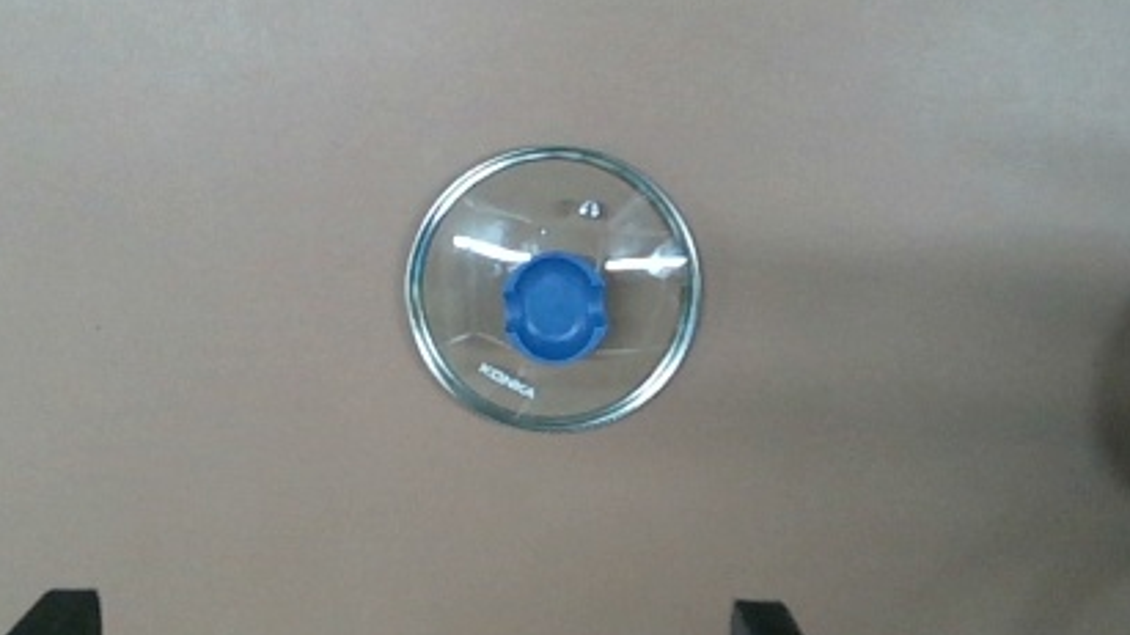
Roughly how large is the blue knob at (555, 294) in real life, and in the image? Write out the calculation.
Physical size ≈ 5.8 cm
Edges: (555, 254), (555, 361)
Size in pixels = 361 − 254 = 107 px
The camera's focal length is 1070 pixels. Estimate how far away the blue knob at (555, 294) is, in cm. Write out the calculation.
Distance = focal length × physical size / size in pixels = 1070 × 5.8 / 107 = 58.0 cm
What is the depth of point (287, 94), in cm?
62.2
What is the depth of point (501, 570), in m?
0.661
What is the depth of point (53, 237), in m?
0.638
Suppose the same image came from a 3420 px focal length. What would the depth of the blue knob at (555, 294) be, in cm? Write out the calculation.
Distance = focal length × physical size / size in pixels = 3420 × 5.8 / 107 = 185.4 cm
